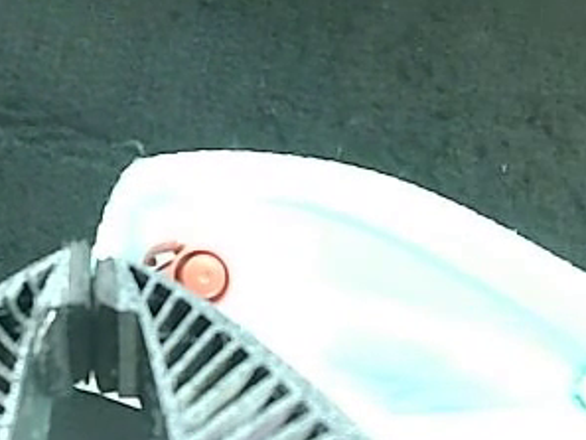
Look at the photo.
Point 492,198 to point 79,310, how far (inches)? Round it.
8 in.

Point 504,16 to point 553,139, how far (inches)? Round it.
2 in.

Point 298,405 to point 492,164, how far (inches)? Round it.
8 in.

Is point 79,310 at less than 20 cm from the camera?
Yes.

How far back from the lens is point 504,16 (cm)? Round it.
31 cm.

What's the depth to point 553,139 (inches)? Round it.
12 in.

